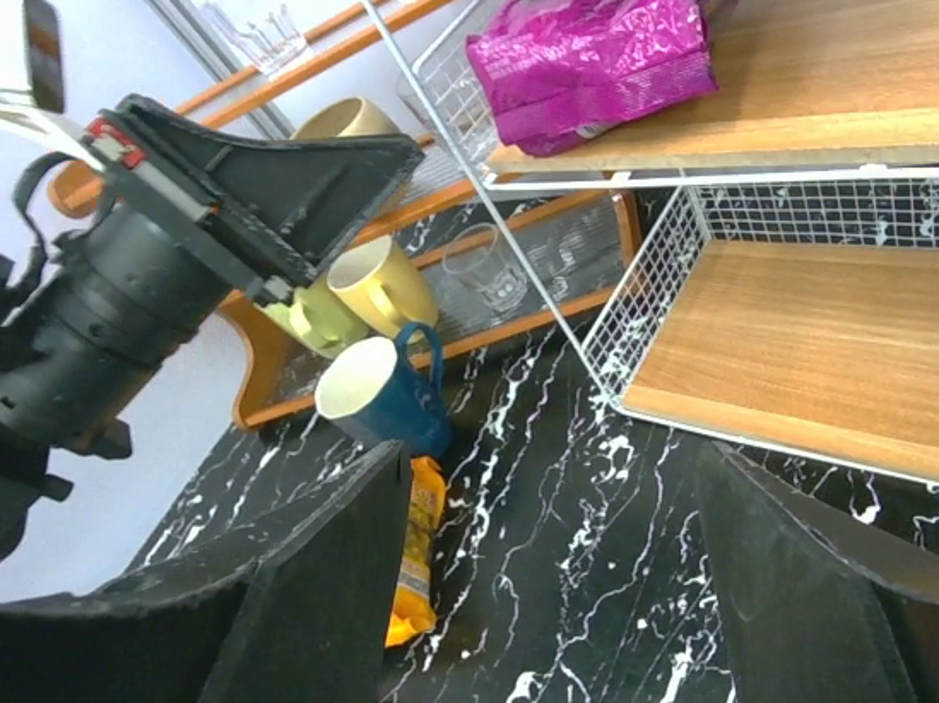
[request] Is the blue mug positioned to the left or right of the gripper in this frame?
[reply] left
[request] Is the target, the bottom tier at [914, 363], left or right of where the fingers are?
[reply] right
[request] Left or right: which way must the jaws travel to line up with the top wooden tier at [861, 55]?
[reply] right
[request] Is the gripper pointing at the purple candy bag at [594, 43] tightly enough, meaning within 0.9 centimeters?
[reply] No
